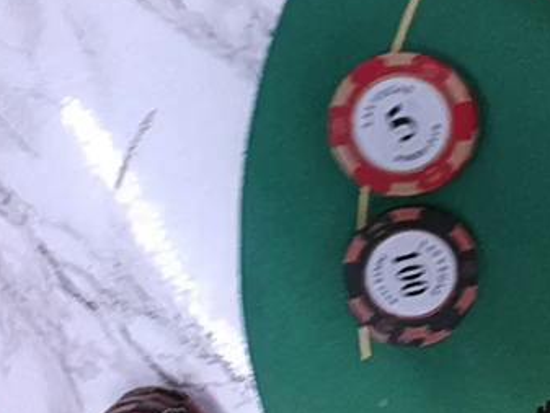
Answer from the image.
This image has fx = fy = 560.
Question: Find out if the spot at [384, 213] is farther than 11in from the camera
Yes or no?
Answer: No

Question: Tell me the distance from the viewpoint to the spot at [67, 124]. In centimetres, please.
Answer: 18.3

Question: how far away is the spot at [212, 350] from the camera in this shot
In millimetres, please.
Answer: 182

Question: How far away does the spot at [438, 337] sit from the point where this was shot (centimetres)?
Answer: 16.4

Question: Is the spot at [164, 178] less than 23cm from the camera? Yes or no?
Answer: Yes

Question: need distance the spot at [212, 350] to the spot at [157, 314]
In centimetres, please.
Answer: 2.2

